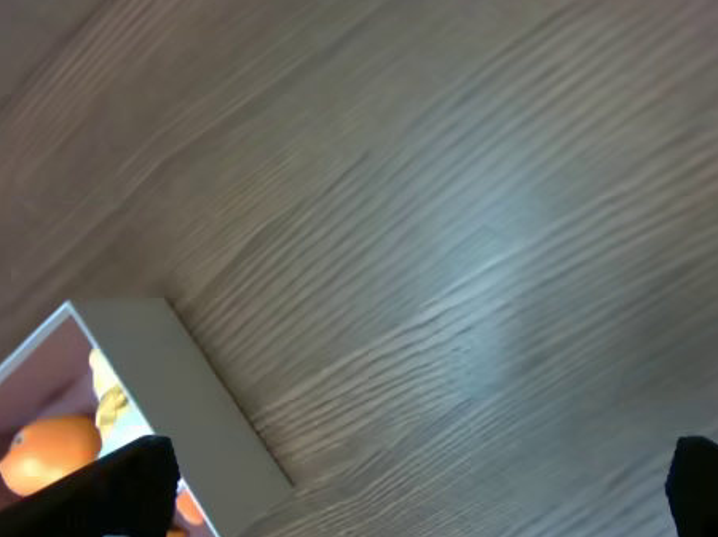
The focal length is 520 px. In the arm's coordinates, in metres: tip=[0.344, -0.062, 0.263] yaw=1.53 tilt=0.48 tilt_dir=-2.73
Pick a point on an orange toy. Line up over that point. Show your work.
Orange toy: at (56, 445)
Spot straight below the gripper: (506, 328)
Error right in the image ≈ -0.334 m
Error up in the image ≈ -0.095 m
Image right, in the arm's axes = (cos(yaw), sin(yaw)) = (cos(1.53), sin(1.53)) = (0.041, 0.999)
Image up, in the arm's axes = (-sin(yaw), cos(yaw)) = (-0.999, 0.041)
Move = error right × image right + error up × image up = -0.334 × (0.041, 0.999) + (-0.095) × (-0.999, 0.041) = (0.081, -0.338) m
New position = tip + move = (0.344, -0.062) + (0.081, -0.338) = (0.425, -0.400) m
Length of the move = √(0.081² + (-0.338)²) = 0.348 m
Lined up before the move (within 0.02 m)? 0.348 ≥ 0.02, so no
